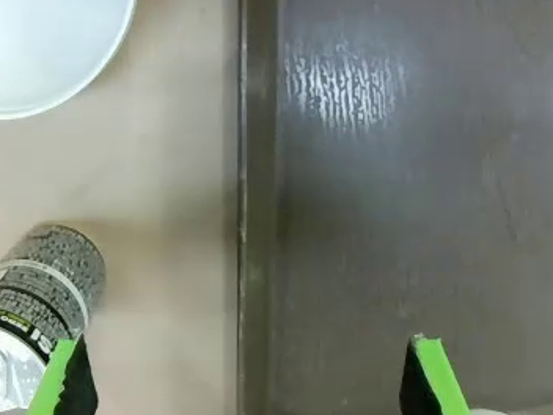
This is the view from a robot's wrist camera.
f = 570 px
### How much more depth does pixel x=338, y=392 have than the can at x=16, y=334? Use centimeters. Number only.
14.1

### How much more depth does pixel x=533, y=146 have than pixel x=2, y=381? Use centimeters. Number only.
11.0

### How far is pixel x=187, y=120 from where the picture was taken? Use centimeters. Number only.
26.9

### What's the depth to pixel x=401, y=99? Use centimeters. Number only.
27.1

